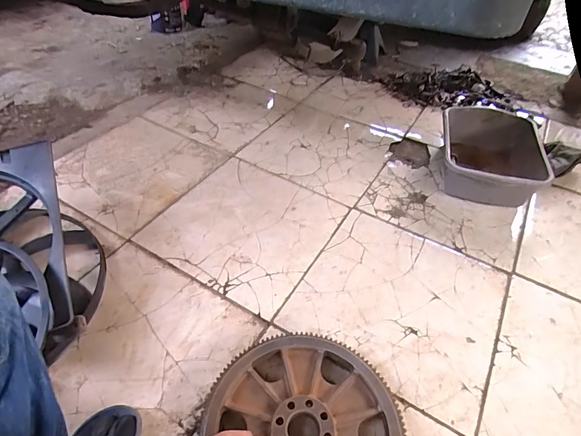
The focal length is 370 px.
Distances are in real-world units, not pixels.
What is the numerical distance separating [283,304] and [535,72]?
4.955 ft

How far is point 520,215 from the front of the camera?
0.987 meters

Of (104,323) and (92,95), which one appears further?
(92,95)

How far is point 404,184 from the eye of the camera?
106.8 cm

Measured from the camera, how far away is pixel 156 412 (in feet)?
2.061

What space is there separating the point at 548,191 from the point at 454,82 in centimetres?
60.0

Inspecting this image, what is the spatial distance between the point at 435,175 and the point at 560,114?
2.092ft

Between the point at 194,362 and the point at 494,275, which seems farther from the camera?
the point at 494,275

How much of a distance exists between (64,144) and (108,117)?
0.594 ft

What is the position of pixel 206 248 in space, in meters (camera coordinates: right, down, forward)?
(-0.201, 0.073, 0.882)

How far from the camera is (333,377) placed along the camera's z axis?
0.678 metres

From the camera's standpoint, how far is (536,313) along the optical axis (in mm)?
782

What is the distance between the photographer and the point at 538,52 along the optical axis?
5.527ft

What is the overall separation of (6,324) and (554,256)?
3.443 ft

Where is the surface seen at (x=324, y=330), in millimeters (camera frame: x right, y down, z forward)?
(68, 224, 740)

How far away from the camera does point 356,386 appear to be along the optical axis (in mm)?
633

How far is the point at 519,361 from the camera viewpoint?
2.328 feet

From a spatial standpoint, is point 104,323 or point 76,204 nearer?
point 104,323

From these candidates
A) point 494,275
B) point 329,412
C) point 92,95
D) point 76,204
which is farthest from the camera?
point 92,95

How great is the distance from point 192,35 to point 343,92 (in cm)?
77.2

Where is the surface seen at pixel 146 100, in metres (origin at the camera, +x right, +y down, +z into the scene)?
(-0.508, -0.416, 1.307)

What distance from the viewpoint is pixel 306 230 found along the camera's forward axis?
942 mm

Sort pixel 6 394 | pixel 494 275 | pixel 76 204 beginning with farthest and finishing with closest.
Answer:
pixel 76 204
pixel 494 275
pixel 6 394
